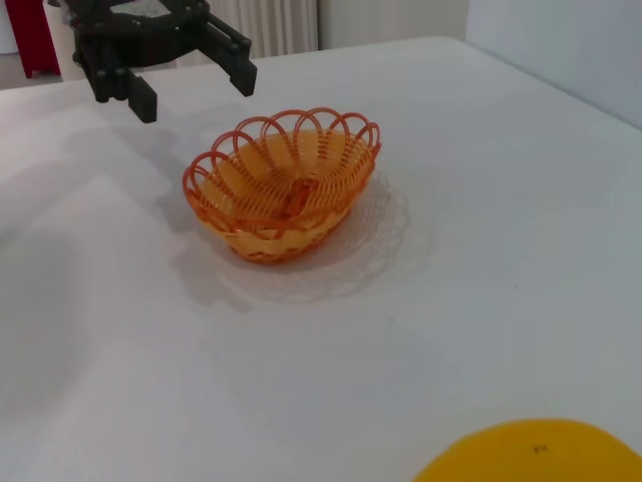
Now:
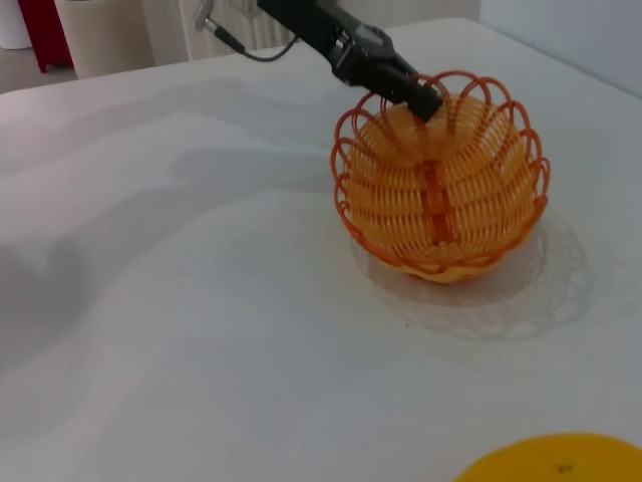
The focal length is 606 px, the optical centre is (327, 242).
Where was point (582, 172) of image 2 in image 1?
[560, 183]
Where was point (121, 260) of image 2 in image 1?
[112, 253]
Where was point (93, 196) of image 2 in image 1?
[85, 192]
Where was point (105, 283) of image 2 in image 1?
[96, 274]
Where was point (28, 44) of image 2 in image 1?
[15, 50]
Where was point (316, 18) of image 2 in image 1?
moved
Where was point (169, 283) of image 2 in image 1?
[159, 276]
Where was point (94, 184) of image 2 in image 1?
[86, 180]
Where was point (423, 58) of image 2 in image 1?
[410, 74]
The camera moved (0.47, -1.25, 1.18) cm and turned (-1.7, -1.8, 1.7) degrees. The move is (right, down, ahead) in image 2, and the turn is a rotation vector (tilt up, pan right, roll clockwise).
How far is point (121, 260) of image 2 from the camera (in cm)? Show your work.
In image 1: (112, 253)
Lens distortion: small
With the camera's turn undone = (112, 253) rotated by (1.7, 1.8, -1.7) degrees = (133, 241)
Disparity in y = 241 - 260 = -19 px
Pixels from centre = 241 - 242 = -1 px
Depth = (focal length · move down - pixels from centre · move ahead) / disparity = (606 · (-1.25) - (-1) · 1.18) / (-19) = (-757.5 - (-1.18)) / (-19) = -756.32 / (-19) = 39.8 cm
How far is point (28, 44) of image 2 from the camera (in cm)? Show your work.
In image 1: (15, 50)
Lens distortion: small
With the camera's turn undone = (15, 50) rotated by (1.7, 1.8, -1.7) degrees = (30, 42)
Disparity in x = 30 - 28 = 2 px, too small to triangulate
Depth ≈ 282.4 cm
